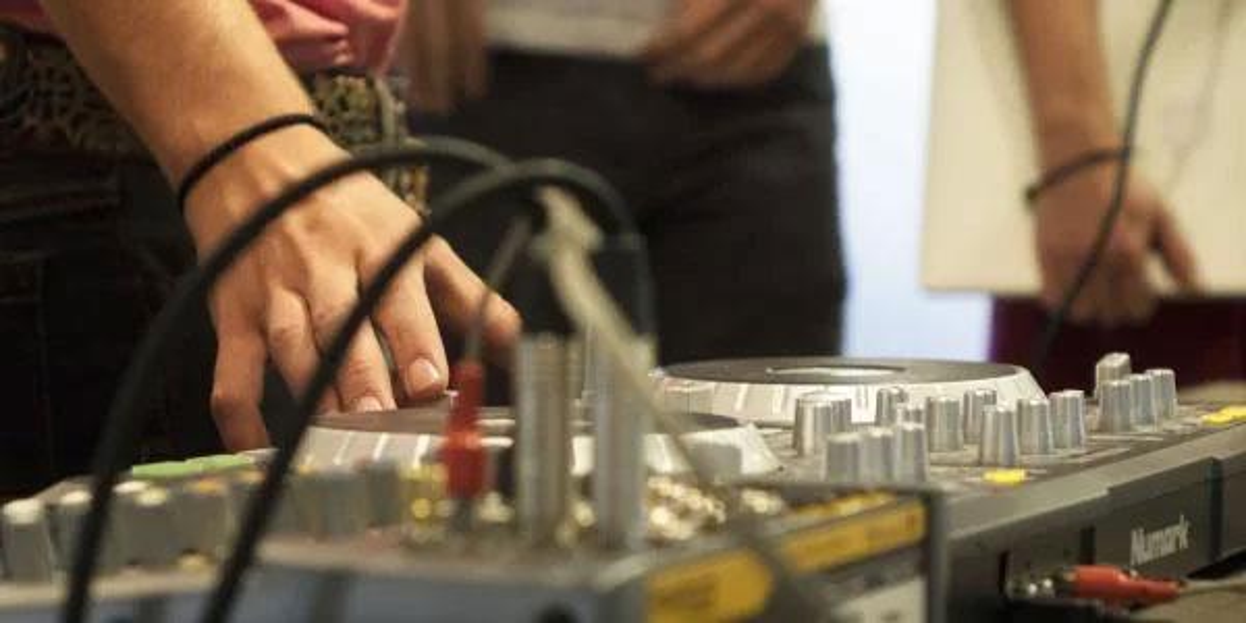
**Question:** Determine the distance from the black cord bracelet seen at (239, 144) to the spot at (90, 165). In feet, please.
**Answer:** The actual distance between the black cord bracelet seen at (239, 144) and the spot at (90, 165) is close to 0.5 feet.

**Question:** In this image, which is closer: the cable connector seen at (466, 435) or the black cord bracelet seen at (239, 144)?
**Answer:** In the comparison between the cable connector seen at (466, 435) and the black cord bracelet seen at (239, 144), the closer to the camera is the cable connector.

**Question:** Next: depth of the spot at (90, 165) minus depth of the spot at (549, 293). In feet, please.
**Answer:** The camera's distance to the spot at (90, 165) is greater than its distance to the spot at (549, 293) by 1.7 feet.

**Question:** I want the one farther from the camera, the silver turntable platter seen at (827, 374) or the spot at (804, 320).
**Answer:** Ranking the silver turntable platter seen at (827, 374) and the spot at (804, 320) by depth, the farther comes out as the spot at (804, 320).

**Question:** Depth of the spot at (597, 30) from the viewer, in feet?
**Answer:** Seen from the camera, the spot at (597, 30) lies at a depth of 6.9 feet.

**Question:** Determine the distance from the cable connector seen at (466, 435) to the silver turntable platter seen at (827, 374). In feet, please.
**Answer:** distance from the cable connector seen at (466, 435) to the silver turntable platter seen at (827, 374) is roughly 1.3 feet

